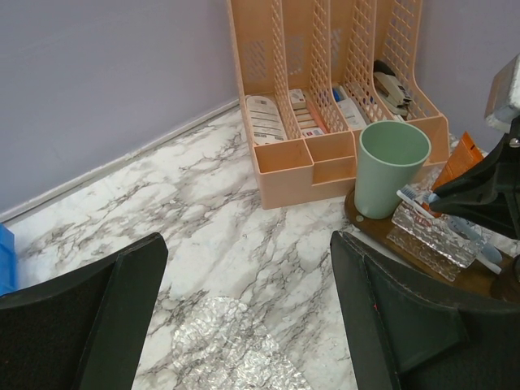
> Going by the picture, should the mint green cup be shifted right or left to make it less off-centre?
left
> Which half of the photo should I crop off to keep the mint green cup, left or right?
left
